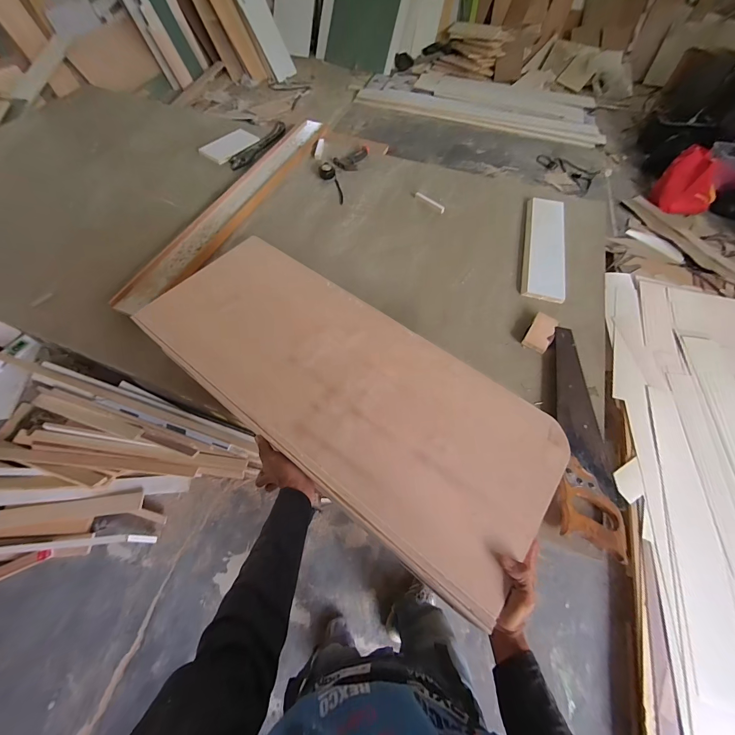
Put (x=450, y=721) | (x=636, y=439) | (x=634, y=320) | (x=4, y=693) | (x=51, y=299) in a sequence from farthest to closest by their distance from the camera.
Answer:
(x=634, y=320) → (x=636, y=439) → (x=4, y=693) → (x=51, y=299) → (x=450, y=721)

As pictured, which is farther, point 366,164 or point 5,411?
point 5,411

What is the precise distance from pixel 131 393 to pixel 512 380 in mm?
1591

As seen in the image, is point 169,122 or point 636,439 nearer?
point 169,122

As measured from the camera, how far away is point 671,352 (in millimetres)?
1666

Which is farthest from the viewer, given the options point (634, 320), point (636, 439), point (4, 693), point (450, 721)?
point (634, 320)

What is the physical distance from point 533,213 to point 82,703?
2.250 metres

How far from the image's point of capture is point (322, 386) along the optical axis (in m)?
0.598

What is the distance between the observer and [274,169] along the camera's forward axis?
118.6 cm

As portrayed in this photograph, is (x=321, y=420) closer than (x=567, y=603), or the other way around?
(x=321, y=420)

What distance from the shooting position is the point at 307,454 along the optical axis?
531mm

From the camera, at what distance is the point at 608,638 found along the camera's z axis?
3.673 feet

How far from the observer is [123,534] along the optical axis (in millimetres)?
1272

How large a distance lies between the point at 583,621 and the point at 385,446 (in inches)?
48.76

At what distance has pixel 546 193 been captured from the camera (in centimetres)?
116.4

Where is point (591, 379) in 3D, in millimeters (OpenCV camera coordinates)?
(556, 31, 785)

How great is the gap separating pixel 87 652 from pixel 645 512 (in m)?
2.164

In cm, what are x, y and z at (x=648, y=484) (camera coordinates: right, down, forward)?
(120.1, 49.9, 135.1)

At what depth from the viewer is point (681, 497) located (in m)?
1.318

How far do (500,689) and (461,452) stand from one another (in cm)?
30.5

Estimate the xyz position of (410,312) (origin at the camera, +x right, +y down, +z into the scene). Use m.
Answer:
(0.123, -0.158, 0.906)

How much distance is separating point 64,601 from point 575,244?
220.9 cm

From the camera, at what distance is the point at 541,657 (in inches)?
44.06
